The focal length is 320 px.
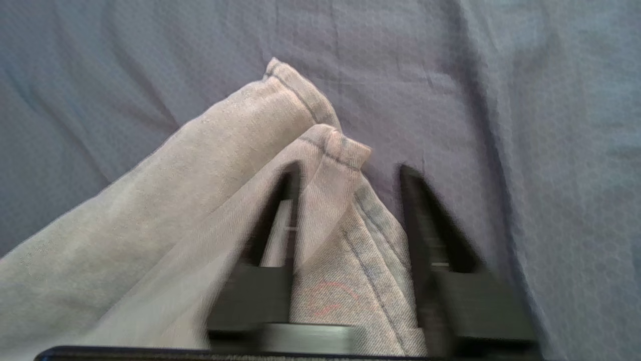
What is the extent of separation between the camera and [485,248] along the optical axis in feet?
0.686

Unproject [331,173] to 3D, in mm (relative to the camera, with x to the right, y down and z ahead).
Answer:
(5, -5, 194)

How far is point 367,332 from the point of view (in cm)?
17.3

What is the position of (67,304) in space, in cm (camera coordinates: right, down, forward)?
(-16.6, 8.0, 20.7)

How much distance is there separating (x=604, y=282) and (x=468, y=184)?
0.094m

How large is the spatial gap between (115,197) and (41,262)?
6.6 centimetres

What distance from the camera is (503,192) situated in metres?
0.212

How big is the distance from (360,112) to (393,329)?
0.158 metres

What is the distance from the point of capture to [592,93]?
22.0 centimetres

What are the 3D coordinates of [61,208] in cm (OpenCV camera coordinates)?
(-24.3, 2.6, 29.5)

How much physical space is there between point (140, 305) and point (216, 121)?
0.122 metres

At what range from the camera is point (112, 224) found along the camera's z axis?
0.747 feet

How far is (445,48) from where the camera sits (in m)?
0.256

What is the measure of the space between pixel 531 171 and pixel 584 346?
0.347 feet

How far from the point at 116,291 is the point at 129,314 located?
0.024 meters

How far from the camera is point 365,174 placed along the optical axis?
0.238 meters

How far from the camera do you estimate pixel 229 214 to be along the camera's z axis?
0.196 meters

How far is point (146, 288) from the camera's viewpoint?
0.197m
